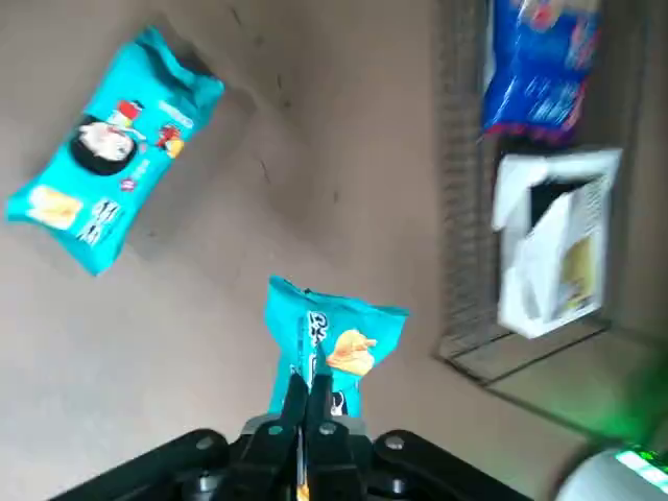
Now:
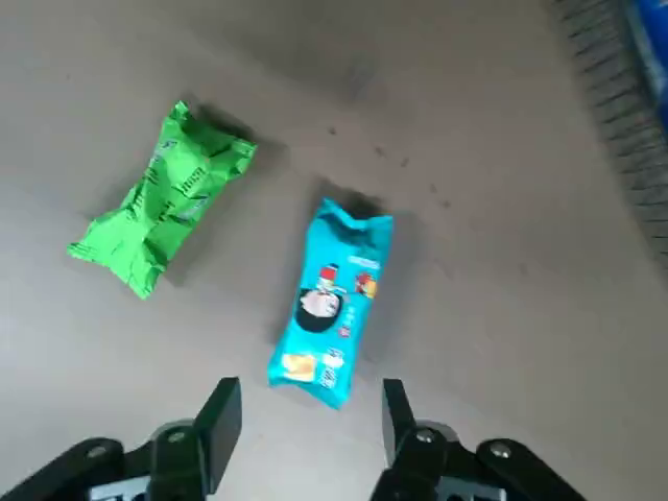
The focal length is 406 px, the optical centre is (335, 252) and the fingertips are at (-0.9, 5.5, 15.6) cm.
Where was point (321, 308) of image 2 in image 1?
[107, 148]
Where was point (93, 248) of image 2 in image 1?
out of view
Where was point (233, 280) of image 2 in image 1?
out of view
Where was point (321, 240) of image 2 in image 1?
[133, 66]
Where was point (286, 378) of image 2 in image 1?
[29, 216]
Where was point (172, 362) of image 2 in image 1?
out of view
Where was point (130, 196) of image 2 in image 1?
out of view
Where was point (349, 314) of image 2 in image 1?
[140, 166]
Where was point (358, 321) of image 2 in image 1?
[149, 178]
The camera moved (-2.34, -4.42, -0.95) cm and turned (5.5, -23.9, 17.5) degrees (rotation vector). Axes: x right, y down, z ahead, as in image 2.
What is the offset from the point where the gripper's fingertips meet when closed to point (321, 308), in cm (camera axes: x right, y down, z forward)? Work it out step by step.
Match in image 1: (107, 148)
Lens distortion: small
Without the rotation = (107, 148) rotated by (-5.5, 23.9, -17.5) degrees = (284, 238)
Disparity in y = 238 - 308 = -70 px
Pixels from centre = 238 - 252 = -14 px
Depth = (focal length · move down - pixels from centre · move ahead) / disparity = (406 · (-4.42) - (-14) · (-0.95)) / (-70) = (-1794.52 - 13.3) / (-70) = -1807.82 / (-70) = 25.8 cm
Right of the camera = (x - centre x) · depth / focal length = (321 - 335) · 25.8 / 406 = -0.9 cm
Down from the camera = (y - centre y) · depth / focal length = (308 - 252) · 25.8 / 406 = 3.6 cm
From the fingertips = (right, down, depth) - fingertips = (-0.9, 3.6, 25.8) - (-0.9, 5.5, 15.6) = (0.0, -1.9, 10.2) cm
Between the fingers? no
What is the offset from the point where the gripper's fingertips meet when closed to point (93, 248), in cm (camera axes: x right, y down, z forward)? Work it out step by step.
Match in image 1: out of view, so can't triangulate
Depth by eye ≈ 24.8 cm
Right of the camera ≈ -15.0 cm
Down from the camera ≈ -0.2 cm
From the fingertips = (right, down, depth) - fingertips = (-15.0, -0.2, 24.8) - (-0.9, 5.5, 15.6) = (-14.1, -5.7, 9.2) cm
Between the fingers? no
